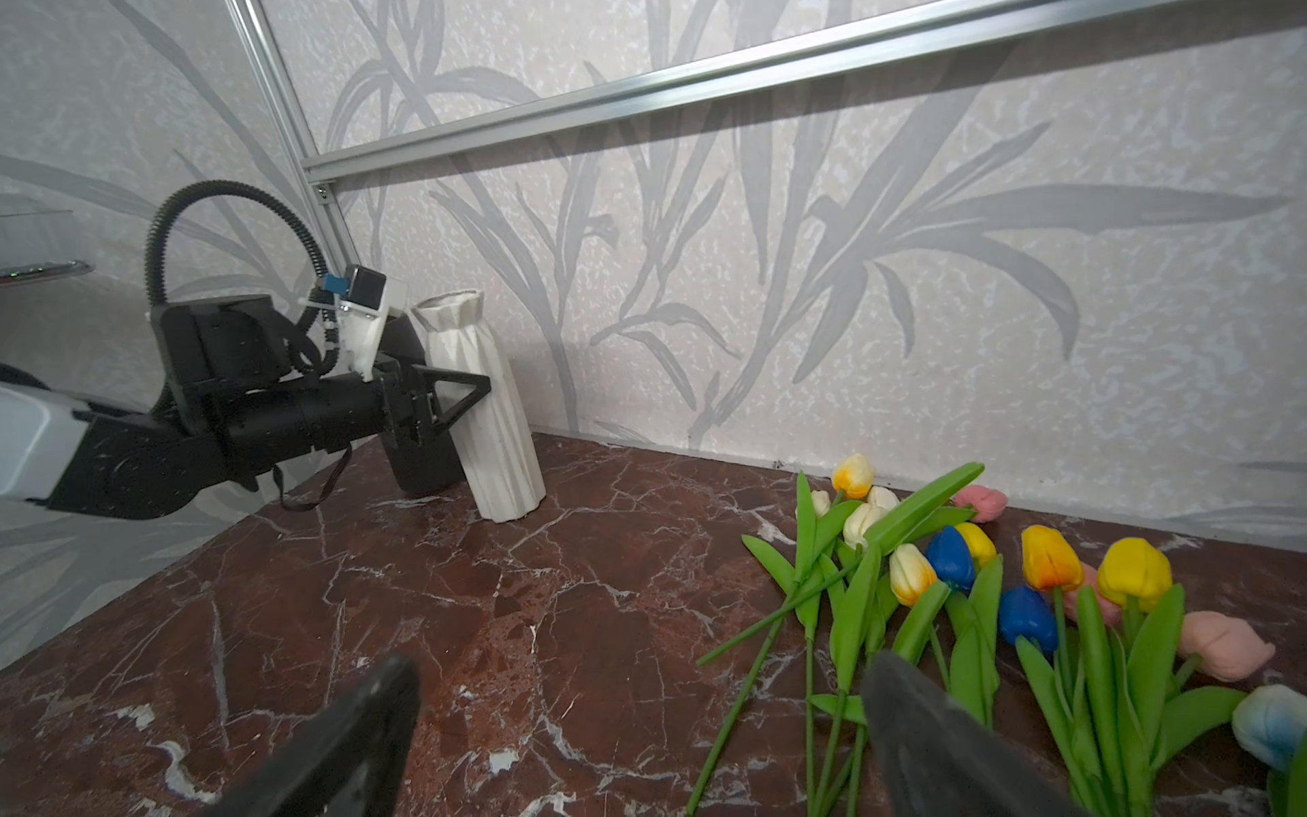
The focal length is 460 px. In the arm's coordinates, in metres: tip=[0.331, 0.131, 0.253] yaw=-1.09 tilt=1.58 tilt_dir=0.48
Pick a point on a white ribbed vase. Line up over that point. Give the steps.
White ribbed vase: pixel (492, 435)
Where the gripper would land: below the picture
Error right in the picture ≈ -0.172 m
Error up in the picture ≈ 0.379 m
Picture right, in the arm's axes = (cos(yaw), sin(yaw)) = (cos(-1.09), sin(-1.09)) = (0.462, -0.887)
Picture up, in the arm's axes = (-sin(yaw), cos(yaw)) = (0.887, 0.462)
Move = error right × picture right + error up × picture up = -0.172 × (0.462, -0.887) + 0.379 × (0.887, 0.462) = (0.257, 0.328) m
New position = tip + move = (0.331, 0.131) + (0.257, 0.328) = (0.588, 0.459) m
Distance to move = √(0.257² + 0.328²) = 0.417 m
Already lined up (within 0.02 m)? 0.417 ≥ 0.02, so no
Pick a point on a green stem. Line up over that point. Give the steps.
Green stem: pixel (710, 764)
Where the gripper would land: below the picture
Error right in the picture ≈ 0.016 m
Error up in the picture ≈ 0.111 m
Picture right, in the arm's axes = (cos(yaw), sin(yaw)) = (cos(-1.09), sin(-1.09)) = (0.462, -0.887)
Picture up, in the arm's axes = (-sin(yaw), cos(yaw)) = (0.887, 0.462)
Move = error right × picture right + error up × picture up = 0.016 × (0.462, -0.887) + 0.111 × (0.887, 0.462) = (0.106, 0.037) m
New position = tip + move = (0.331, 0.131) + (0.106, 0.037) = (0.437, 0.168) m
Distance to move = √(0.106² + 0.037²) = 0.112 m
Already lined up (within 0.02 m)? 0.112 ≥ 0.02, so no
